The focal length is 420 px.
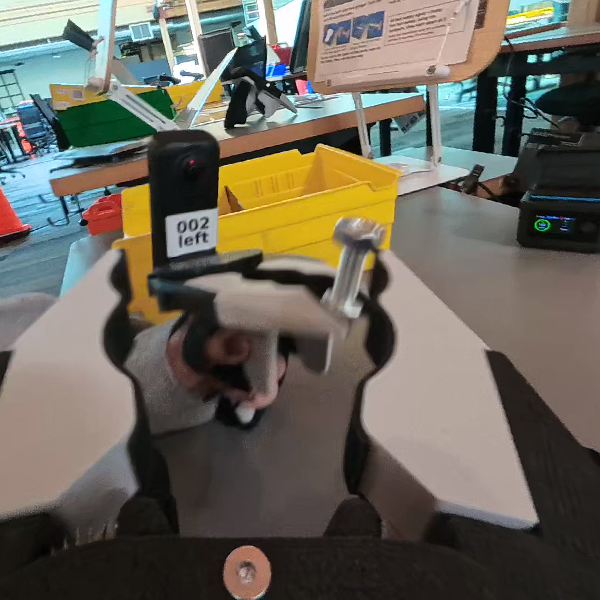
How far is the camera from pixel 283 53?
473.4cm

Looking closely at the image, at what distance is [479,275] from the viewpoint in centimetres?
42.7

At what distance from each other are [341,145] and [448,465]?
2.923 feet

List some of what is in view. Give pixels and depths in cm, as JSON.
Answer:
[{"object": "yellow bin", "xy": [292, 207], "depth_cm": 38.6}, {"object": "lit screen", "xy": [566, 218], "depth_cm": 43.2}, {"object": "bolt", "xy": [351, 271], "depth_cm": 16.1}, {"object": "grey worktop", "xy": [560, 325], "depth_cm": 34.9}]

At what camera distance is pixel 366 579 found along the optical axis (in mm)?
52

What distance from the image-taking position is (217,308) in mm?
190

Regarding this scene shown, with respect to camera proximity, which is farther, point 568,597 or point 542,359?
point 542,359

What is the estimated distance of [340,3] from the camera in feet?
2.269

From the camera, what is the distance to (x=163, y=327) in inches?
11.41

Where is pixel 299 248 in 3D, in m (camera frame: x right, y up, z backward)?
(-0.005, 0.054, -0.414)

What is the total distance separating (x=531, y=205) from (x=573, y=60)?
5.740ft

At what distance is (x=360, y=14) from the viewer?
674mm

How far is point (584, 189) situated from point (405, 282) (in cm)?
41.8

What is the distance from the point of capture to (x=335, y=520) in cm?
6.2

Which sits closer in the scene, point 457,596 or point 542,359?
point 457,596

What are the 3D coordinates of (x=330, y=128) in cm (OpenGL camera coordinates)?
(5.3, 34.0, -81.0)

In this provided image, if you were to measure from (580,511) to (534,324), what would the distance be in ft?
1.051
